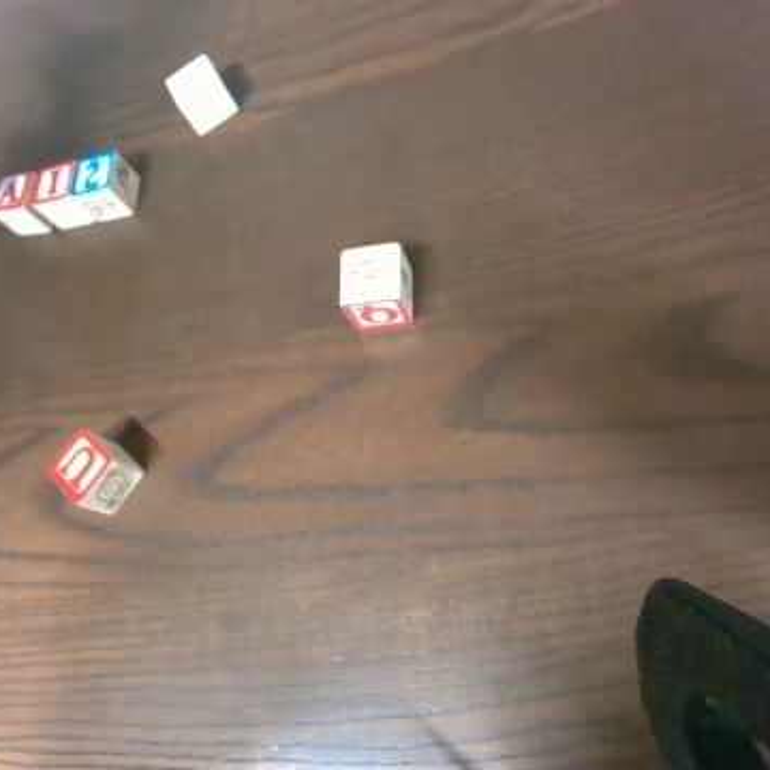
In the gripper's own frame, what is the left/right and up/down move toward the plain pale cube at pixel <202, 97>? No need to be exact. Left by 6 centimetres; up by 5 centimetres
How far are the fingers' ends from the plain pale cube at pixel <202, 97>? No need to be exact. Roughly 40 centimetres
